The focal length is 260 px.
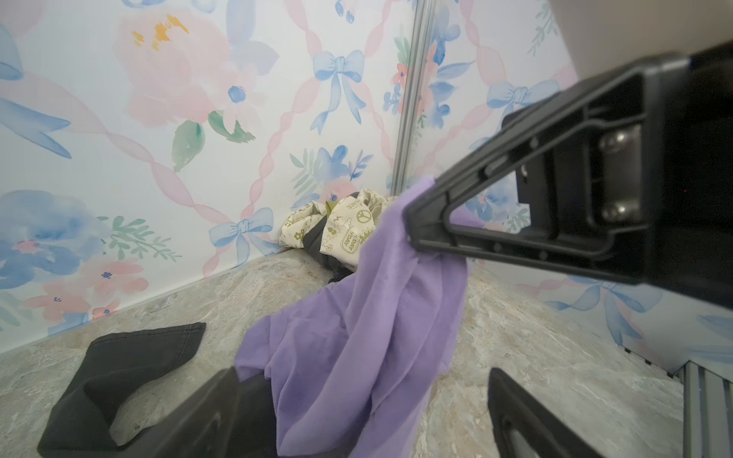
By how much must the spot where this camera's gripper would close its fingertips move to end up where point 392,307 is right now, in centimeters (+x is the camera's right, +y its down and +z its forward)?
(1.4, -2.2, 1.6)

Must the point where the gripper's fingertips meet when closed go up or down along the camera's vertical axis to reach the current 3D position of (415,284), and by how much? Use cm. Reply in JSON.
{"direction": "up", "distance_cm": 3.0}

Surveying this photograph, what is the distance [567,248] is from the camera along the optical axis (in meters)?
0.09

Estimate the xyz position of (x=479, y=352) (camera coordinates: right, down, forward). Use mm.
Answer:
(210, 195, 453)

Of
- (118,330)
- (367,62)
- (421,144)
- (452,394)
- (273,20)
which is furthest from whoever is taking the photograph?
(421,144)

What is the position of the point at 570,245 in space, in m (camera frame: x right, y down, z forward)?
(0.075, 0.004, 0.092)

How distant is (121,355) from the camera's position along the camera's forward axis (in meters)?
0.37

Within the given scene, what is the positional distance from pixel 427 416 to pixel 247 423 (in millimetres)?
239

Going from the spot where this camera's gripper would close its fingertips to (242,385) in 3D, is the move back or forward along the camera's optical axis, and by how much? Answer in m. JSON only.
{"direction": "forward", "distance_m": 0.245}

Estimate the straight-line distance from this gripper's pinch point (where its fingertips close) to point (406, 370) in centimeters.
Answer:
3.0

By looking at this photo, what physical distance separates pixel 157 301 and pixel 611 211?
0.63 metres

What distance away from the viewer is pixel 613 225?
85 mm

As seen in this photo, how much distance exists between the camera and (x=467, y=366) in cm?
42.9

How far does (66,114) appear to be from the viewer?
352 mm

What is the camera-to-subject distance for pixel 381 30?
0.62m

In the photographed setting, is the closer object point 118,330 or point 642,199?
point 642,199

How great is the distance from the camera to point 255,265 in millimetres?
589

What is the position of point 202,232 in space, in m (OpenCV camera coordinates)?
(-0.328, -0.005, 0.532)

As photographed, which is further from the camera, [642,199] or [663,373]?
[663,373]

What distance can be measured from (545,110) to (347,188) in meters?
0.68

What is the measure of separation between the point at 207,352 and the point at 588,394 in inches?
24.02

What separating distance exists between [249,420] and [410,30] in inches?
33.20

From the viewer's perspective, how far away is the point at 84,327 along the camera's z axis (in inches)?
16.85

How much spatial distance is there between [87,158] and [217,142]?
0.18 metres

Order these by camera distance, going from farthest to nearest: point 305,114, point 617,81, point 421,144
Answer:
point 421,144 → point 305,114 → point 617,81

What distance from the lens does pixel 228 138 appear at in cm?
49.6
